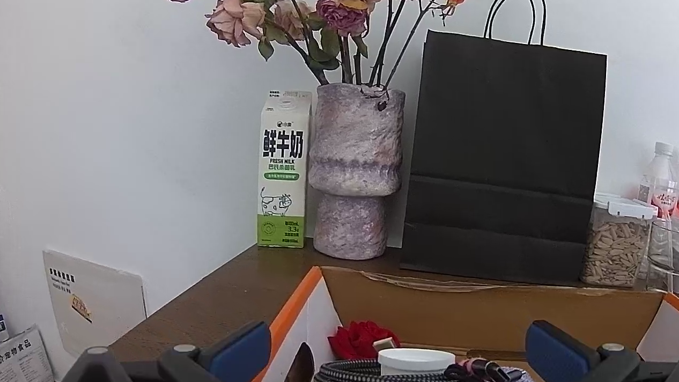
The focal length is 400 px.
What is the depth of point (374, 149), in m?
0.522
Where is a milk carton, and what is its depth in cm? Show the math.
Location: (281, 211)
Edges: (278, 245), (287, 91)
Size in the image = sqrt((287 - 278)**2 + (245 - 91)**2) = 154 px
Real size ~ 23.3 cm
Depth = focal length * real size / size in the image = 400 * 23.3 / 154 = 60.5 cm
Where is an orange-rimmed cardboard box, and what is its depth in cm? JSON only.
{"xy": [469, 320], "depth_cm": 33.1}
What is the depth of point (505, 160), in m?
0.513
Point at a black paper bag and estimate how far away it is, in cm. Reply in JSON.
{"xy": [508, 133], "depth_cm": 50.7}
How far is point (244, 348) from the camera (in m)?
0.114
